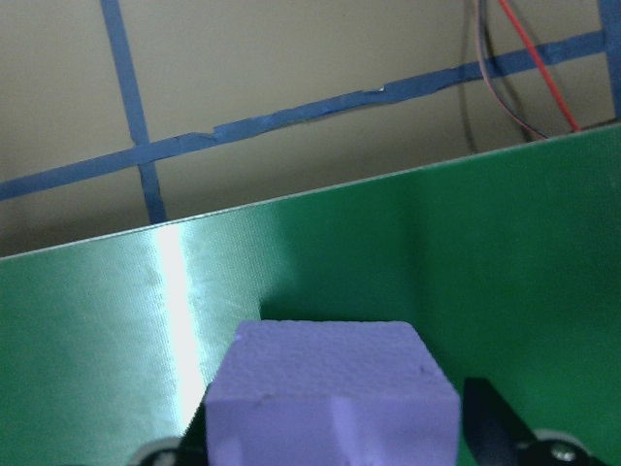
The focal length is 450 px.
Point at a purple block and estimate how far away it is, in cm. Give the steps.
Position in the image: (367, 410)
Opposite edges: (208, 393), (455, 393)
Size in pixels = 455 - 208 = 247 px
True size ~ 6.5 cm
Distance from the camera = focal length * true size / size in pixels = 450 * 6.5 / 247 = 11.8 cm
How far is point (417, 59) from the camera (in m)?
0.217
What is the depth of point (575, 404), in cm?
15.6
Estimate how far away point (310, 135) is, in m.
0.228
